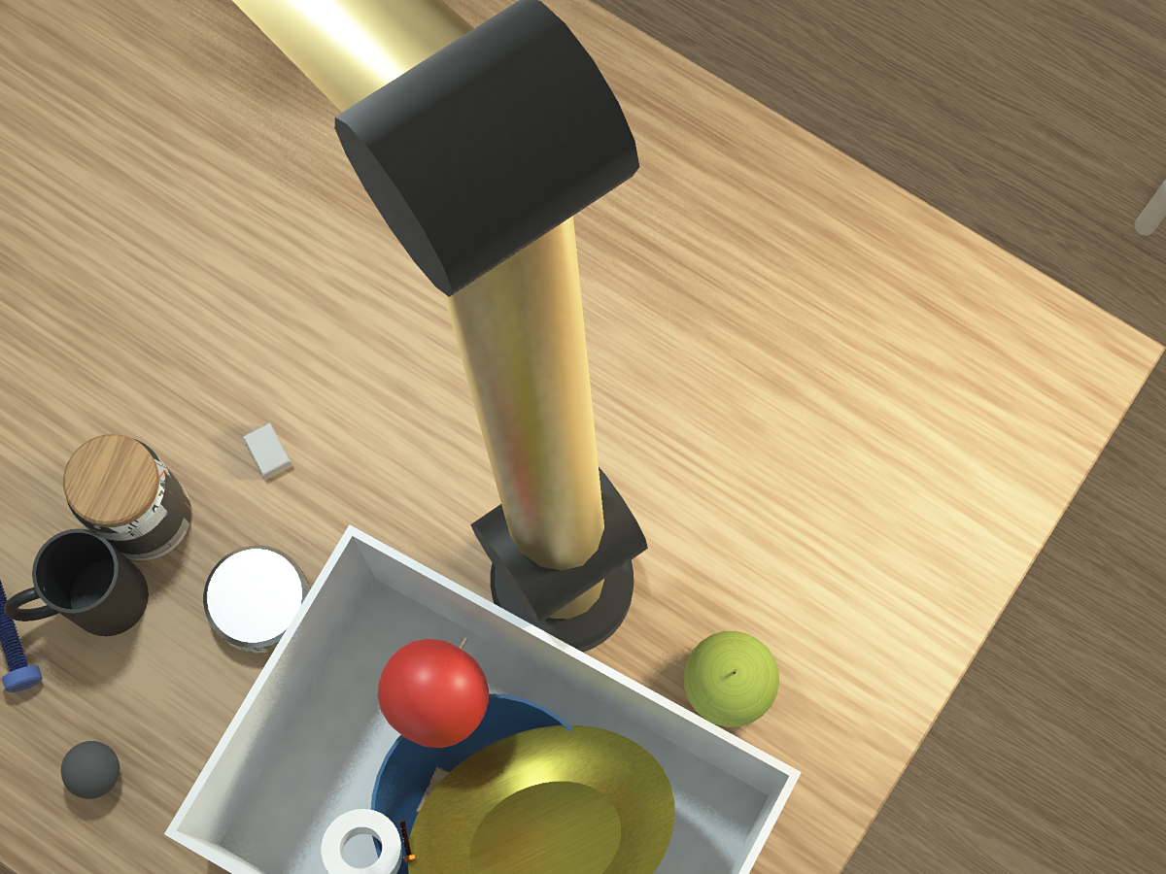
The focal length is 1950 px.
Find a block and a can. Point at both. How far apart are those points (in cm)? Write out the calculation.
Block: at (267, 451), depth ≈ 162.9 cm
Can: at (254, 597), depth ≈ 157.9 cm
Difference across the image ≈ 11.9 cm
Depth difference = 162.9 − 157.9 = 5.0 cm
Straight-line distance = √(difference across the image² + depth difference²) = √(11.9² + 5.0²) = 12.9 cm
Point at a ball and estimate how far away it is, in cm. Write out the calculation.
Position in the image: (90, 769)
Edge pixels: (61, 770), (119, 770)
Span in pixels = 119 − 61 = 58 px
Actual span ≈ 4.4 cm
Distance = focal length × actual span / span in pixels = 1950 × 4.4 / 58 = 147.9 cm
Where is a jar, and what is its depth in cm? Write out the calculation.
Position in the image: (126, 496)
Edge pixels: (92, 531), (161, 462)
Span in pixels = √((161 − 92)² + (531 − 462)²) = 98 px
Actual span ≈ 7.5 cm
Distance = focal length × actual span / span in pixels = 1950 × 7.5 / 98 = 149.2 cm
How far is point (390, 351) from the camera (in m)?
1.671
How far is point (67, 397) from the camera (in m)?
1.661
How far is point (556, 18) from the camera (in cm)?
80.3
